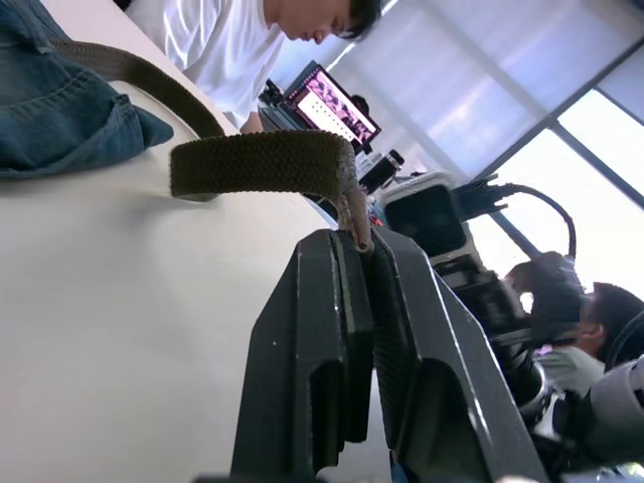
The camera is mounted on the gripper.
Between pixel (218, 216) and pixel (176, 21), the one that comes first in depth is pixel (218, 216).
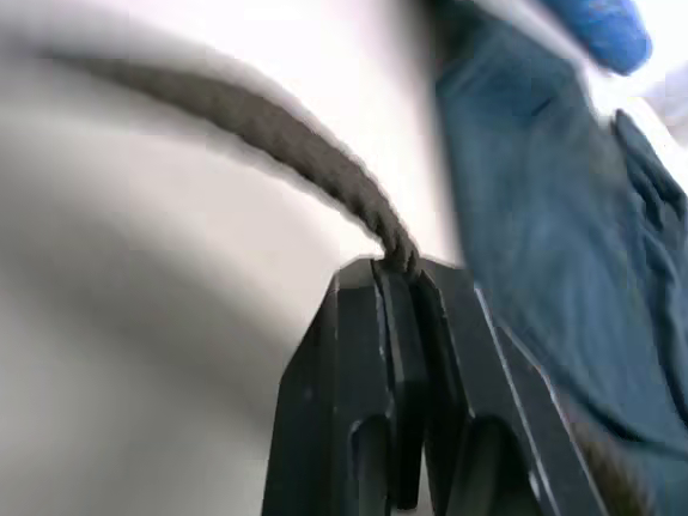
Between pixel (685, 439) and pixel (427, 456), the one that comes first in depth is pixel (427, 456).
